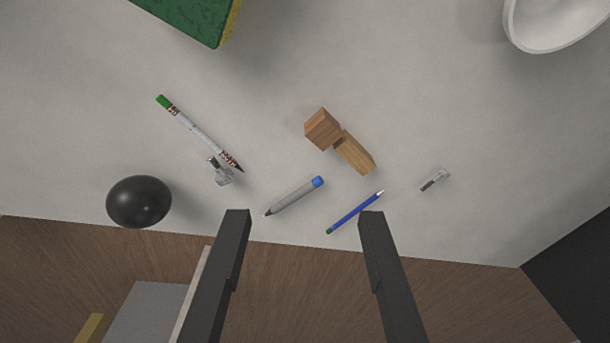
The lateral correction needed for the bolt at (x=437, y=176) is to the right.
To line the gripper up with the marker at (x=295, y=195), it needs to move 14 mm to the left.
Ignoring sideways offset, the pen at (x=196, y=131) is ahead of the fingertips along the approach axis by 161 mm.
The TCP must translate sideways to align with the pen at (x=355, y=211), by 74 mm to the right.
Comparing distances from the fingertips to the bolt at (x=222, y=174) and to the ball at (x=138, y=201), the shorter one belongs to the bolt.
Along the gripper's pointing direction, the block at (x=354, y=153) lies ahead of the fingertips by 151 mm.
